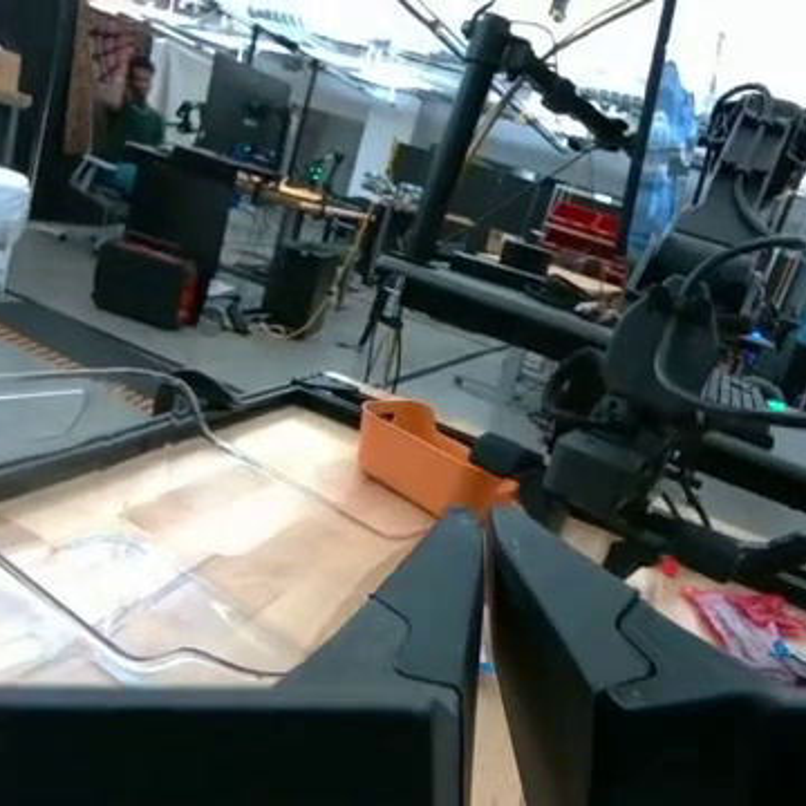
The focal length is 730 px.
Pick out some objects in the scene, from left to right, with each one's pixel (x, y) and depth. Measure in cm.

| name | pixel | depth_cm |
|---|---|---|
| computer monitor | [247, 110] | 444.6 |
| orange plastic basket | [401, 446] | 63.9 |

